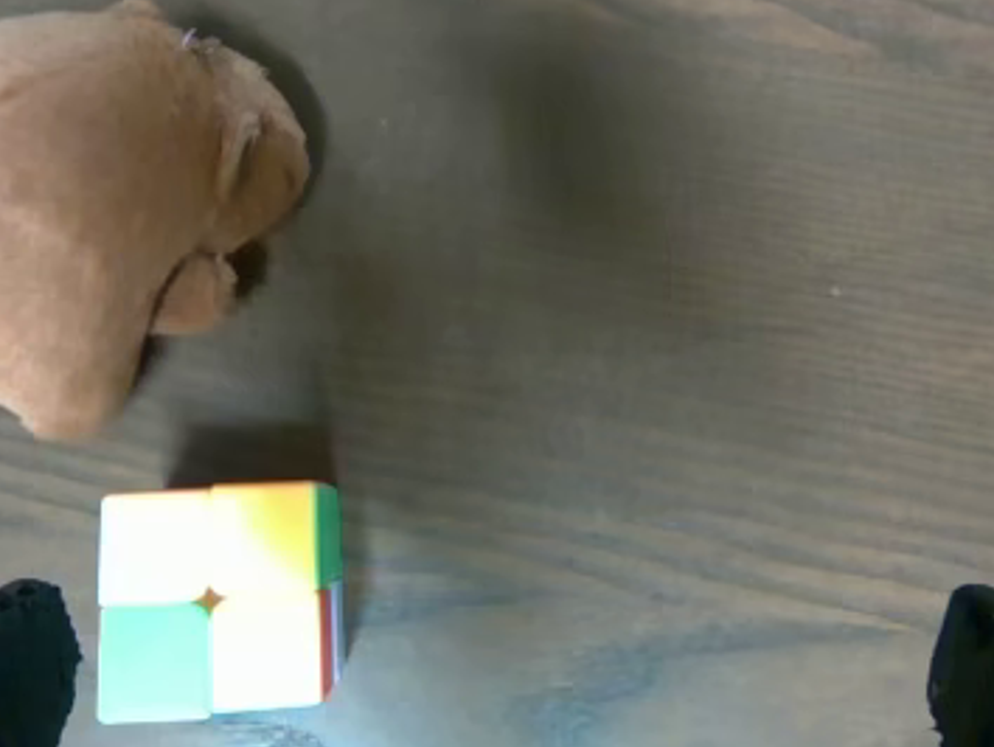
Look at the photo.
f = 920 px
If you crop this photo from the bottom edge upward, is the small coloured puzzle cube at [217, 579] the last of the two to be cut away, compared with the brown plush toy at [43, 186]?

no

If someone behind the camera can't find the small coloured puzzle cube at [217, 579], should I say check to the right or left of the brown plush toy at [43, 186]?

right

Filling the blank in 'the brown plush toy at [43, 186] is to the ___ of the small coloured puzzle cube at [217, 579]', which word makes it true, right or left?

left

